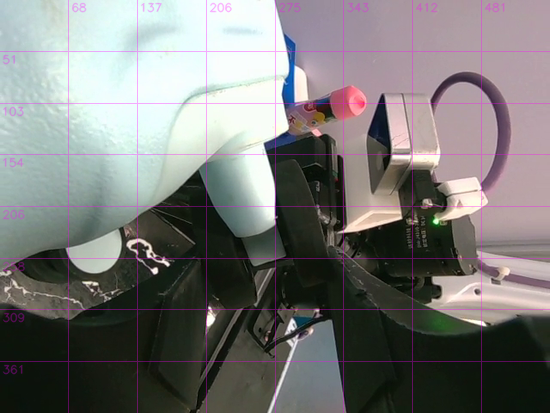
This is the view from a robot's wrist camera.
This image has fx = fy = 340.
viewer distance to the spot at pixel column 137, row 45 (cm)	6.8
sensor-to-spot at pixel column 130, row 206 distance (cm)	7.9
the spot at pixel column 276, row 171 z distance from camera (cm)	12.9
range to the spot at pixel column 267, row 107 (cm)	10.0
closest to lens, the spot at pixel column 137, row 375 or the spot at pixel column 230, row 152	spot at pixel column 137, row 375
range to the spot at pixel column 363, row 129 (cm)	64.0
